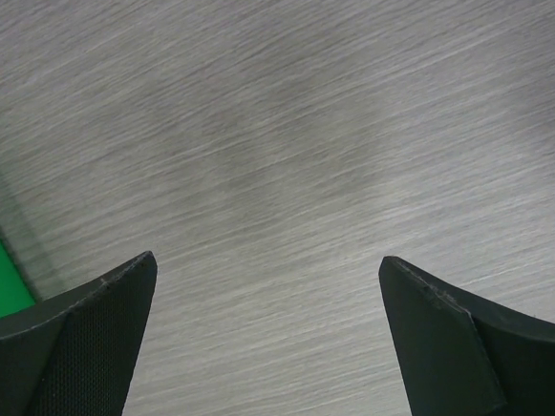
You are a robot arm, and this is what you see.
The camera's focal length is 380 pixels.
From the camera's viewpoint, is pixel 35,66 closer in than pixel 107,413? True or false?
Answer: false
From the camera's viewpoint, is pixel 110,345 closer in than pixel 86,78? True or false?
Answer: true
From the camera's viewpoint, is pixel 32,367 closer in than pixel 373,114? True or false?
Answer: true
